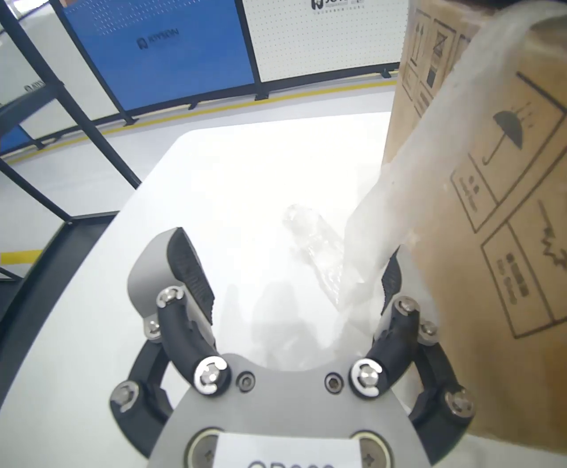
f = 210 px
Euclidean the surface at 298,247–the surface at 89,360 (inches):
8
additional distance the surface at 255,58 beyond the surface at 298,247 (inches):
62
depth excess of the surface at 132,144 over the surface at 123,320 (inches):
66
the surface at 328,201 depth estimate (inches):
10
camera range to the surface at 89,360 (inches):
7
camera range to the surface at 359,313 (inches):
7
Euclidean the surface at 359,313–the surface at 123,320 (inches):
9
